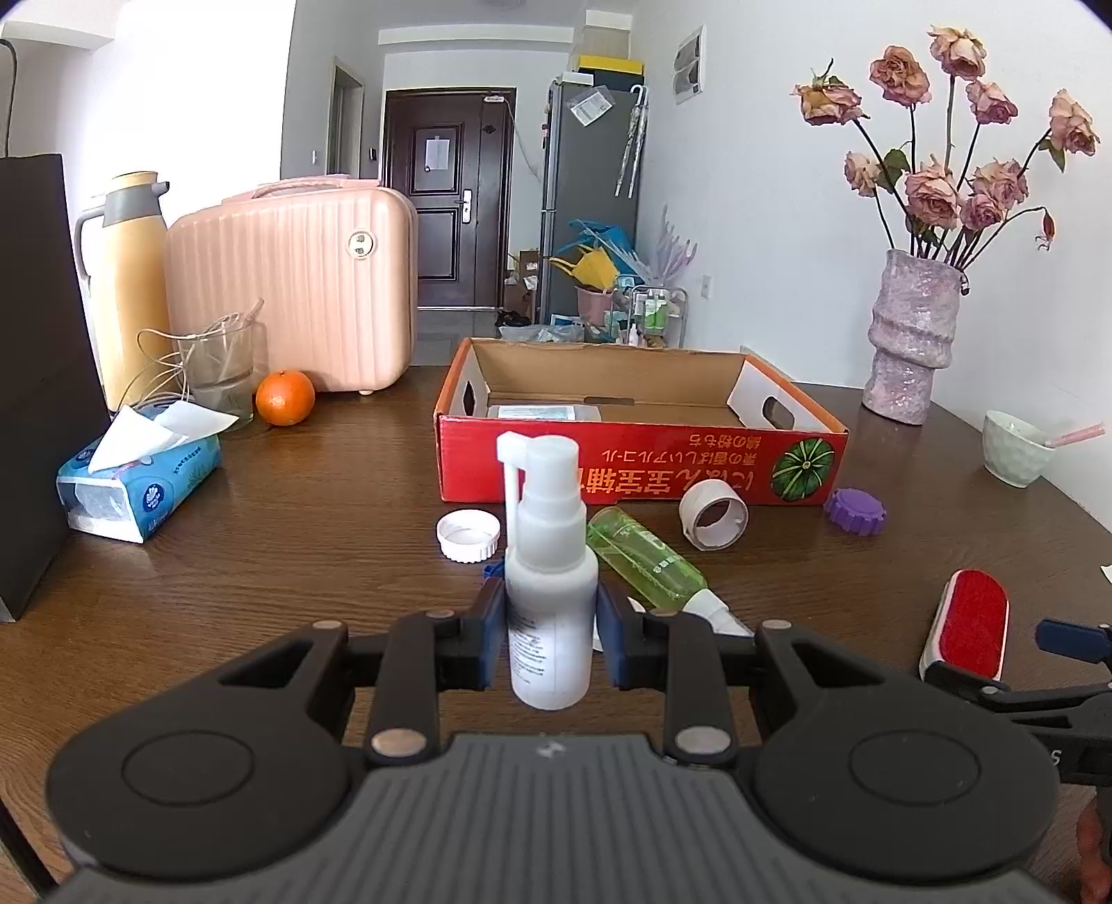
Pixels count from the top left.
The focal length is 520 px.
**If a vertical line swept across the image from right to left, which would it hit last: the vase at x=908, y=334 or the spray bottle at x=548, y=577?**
The spray bottle.

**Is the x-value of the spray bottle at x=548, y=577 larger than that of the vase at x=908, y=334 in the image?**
No.

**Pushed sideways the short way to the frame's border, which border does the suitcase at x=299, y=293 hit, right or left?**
Left.

